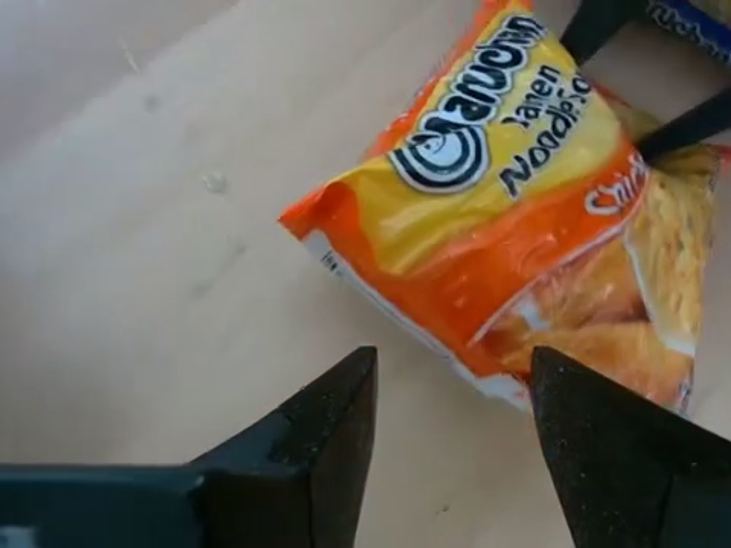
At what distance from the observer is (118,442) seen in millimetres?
157

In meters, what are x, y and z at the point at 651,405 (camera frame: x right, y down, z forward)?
(0.044, 0.020, 0.072)

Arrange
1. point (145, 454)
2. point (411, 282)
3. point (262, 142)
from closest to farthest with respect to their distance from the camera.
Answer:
point (411, 282) < point (145, 454) < point (262, 142)

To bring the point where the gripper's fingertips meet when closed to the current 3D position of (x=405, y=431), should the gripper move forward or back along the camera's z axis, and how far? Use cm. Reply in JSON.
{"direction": "forward", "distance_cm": 5.4}

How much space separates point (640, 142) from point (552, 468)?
126mm

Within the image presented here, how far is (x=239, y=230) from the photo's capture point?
17.6 centimetres

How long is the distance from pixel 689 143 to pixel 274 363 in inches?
6.13

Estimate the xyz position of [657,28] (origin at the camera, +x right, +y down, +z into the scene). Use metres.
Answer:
(0.123, -0.104, 0.197)

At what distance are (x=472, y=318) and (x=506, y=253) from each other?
19mm

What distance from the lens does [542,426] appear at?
0.307 ft

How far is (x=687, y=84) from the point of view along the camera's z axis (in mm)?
193

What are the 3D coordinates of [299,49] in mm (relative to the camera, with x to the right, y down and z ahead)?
(-26, -88, 196)

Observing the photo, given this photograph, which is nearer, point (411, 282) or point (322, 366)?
point (411, 282)

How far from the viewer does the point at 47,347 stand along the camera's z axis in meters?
0.16

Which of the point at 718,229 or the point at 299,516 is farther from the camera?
the point at 718,229

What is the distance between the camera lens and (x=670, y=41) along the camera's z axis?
197mm

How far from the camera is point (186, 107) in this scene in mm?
187

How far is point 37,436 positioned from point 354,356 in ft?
0.38

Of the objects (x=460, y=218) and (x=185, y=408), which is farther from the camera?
(x=185, y=408)

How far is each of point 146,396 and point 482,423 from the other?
0.358 feet

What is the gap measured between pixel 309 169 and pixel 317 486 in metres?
0.14

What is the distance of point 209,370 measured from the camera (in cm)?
16.4

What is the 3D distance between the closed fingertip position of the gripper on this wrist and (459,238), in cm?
3.4

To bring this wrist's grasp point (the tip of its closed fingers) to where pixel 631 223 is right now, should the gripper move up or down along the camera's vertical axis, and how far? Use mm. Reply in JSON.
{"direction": "up", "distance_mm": 35}

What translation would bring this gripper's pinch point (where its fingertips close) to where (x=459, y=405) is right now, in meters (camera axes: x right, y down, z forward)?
(0.013, 0.025, 0.058)

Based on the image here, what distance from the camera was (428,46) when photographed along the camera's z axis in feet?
0.66

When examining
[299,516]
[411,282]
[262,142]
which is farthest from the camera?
[262,142]
